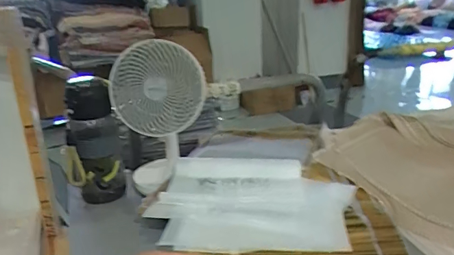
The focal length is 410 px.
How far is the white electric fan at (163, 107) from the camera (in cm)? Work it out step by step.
Opposite edges: (130, 46), (169, 179)
Actual span: about 24.3 cm
Span in the image = sqrt((169 - 130)^2 + (179 - 46)^2) = 139 px
Distance from the camera = focal length * actual span / span in the image = 410 * 24.3 / 139 = 71.7 cm
